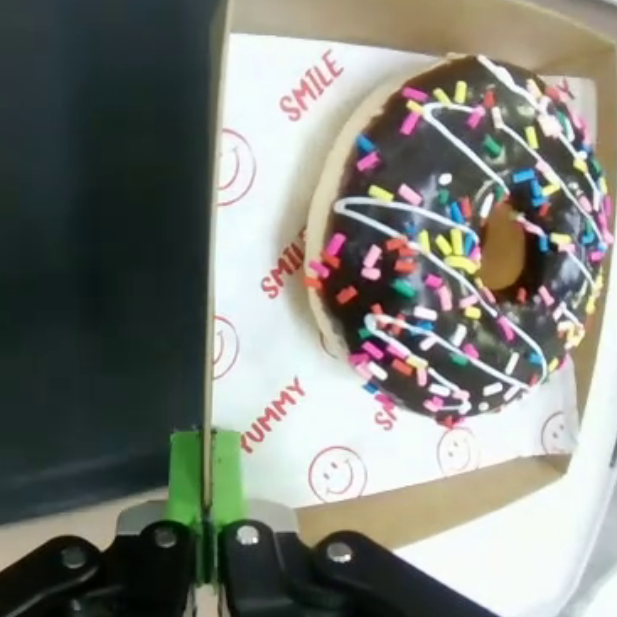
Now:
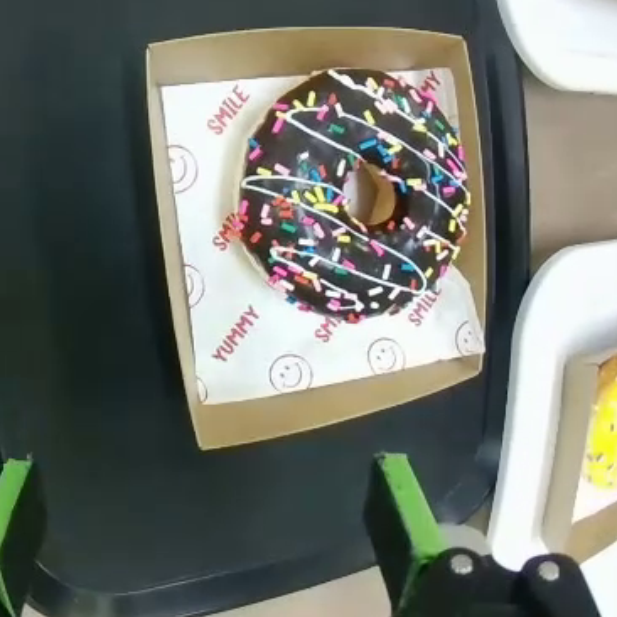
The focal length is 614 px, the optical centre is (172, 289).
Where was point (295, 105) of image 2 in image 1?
moved
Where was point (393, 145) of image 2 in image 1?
moved
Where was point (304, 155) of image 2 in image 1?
moved
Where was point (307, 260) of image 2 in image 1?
moved
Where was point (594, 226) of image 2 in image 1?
hidden
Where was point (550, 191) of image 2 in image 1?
hidden
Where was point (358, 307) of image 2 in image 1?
moved
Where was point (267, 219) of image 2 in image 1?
moved
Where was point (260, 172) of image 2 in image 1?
moved
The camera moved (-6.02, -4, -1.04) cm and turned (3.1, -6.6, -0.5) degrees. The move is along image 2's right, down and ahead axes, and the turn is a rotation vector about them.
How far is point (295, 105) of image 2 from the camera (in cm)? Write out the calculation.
Same point in image 1: it moved, so can't triangulate
Depth ≈ 20.3 cm
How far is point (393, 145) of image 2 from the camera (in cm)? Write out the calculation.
Same point in image 1: it moved, so can't triangulate
Depth ≈ 20.7 cm
